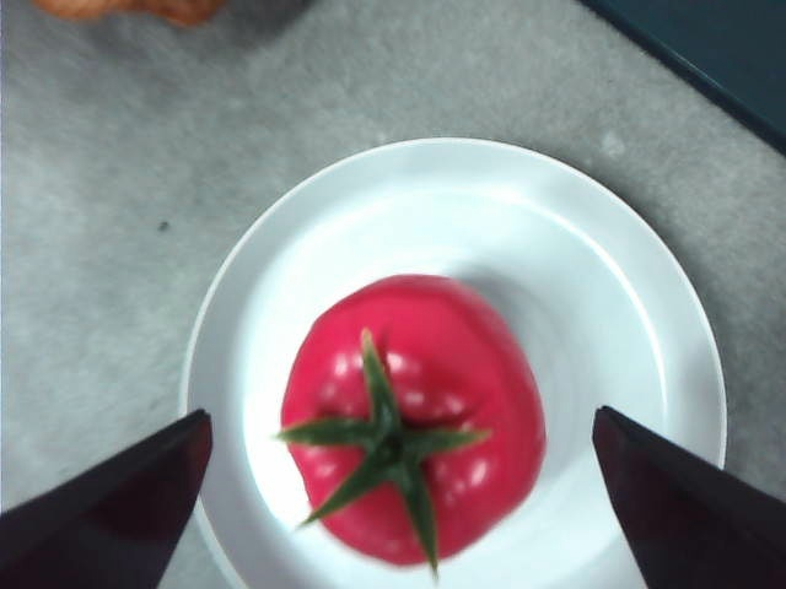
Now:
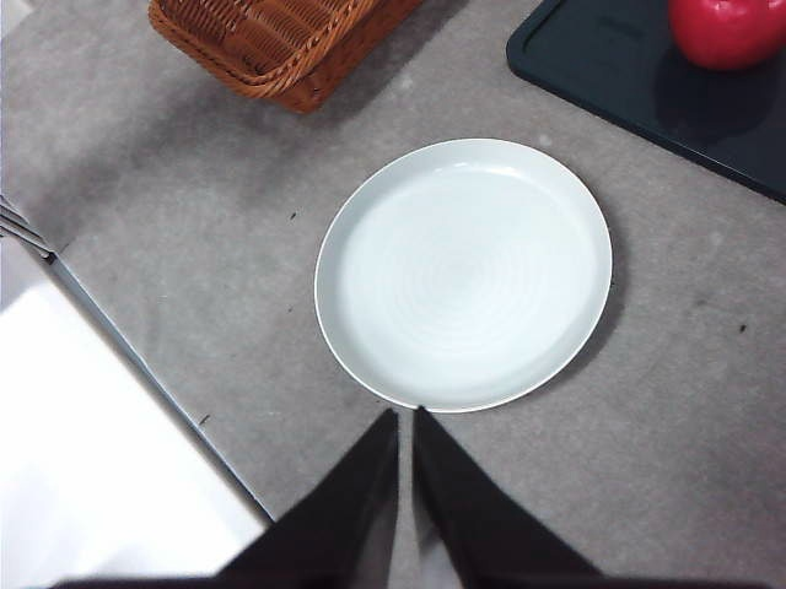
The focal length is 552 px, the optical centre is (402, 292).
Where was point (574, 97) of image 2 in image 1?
[679, 63]
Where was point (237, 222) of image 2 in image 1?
[73, 225]
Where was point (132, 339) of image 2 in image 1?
out of view
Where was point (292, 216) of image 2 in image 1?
[162, 227]
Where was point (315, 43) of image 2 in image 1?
out of view
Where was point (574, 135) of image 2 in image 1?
[668, 141]
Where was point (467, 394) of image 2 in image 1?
out of view
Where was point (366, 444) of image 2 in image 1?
on the gripper
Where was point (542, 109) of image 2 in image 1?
[613, 77]
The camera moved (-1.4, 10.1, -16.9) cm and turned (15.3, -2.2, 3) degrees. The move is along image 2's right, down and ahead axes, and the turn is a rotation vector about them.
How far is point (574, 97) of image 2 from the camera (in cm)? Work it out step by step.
Match in image 1: (679, 63)
Lens distortion: small
With the camera's turn undone = (679, 63) rotated by (-15.3, 2.2, -3) degrees = (677, 206)
Parallax in y = 206 - 97 = 109 px
Pixels from centre = 206 - 292 = -86 px
Depth = (focal length · move down - pixels from centre · move ahead) / parallax = (552 · 10.1 - (-86) · (-16.9)) / 109 = (5575.2 - 1453.4) / 109 = 4121.8 / 109 = 37.8 cm
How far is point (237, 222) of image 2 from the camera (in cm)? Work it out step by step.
Match in image 1: (73, 225)
Lens distortion: small
With the camera's turn undone = (73, 225) rotated by (-15.3, 2.2, -3) degrees = (100, 390)
Parallax in y = 390 - 222 = 168 px
Pixels from centre = 390 - 292 = 98 px
Depth = (focal length · move down - pixels from centre · move ahead) / parallax = (552 · 10.1 - 98 · (-16.9)) / 168 = (5575.2 - (-1656.2)) / 168 = 7231.4 / 168 = 43.0 cm
